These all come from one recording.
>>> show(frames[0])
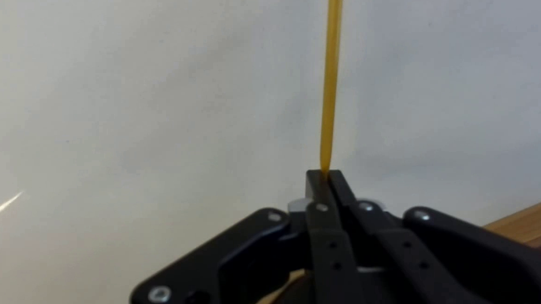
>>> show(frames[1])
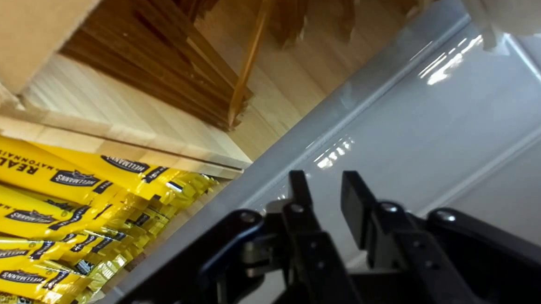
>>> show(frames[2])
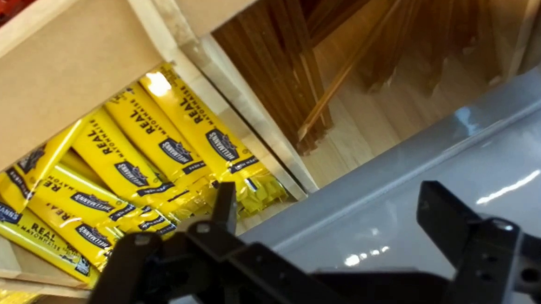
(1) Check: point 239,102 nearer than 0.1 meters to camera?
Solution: no
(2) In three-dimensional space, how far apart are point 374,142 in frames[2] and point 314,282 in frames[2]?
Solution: ~0.200 meters
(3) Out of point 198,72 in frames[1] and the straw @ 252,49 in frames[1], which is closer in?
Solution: Point 198,72 in frames[1] is closer.
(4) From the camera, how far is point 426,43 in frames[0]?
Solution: 0.175 meters from the camera.
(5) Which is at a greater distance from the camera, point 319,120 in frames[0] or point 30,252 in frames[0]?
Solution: The more distant is point 30,252 in frames[0].
